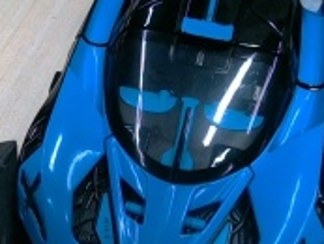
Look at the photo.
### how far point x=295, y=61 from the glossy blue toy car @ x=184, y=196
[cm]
3.8 cm

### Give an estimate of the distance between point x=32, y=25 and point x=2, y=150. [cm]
6.7 cm

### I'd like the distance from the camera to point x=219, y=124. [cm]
8.2 cm

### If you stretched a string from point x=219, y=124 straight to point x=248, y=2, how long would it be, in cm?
2.9 cm

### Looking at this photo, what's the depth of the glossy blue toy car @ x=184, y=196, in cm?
7.6 cm

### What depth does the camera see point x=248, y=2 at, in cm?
9.2 cm

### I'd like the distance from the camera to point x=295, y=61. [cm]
8.9 cm

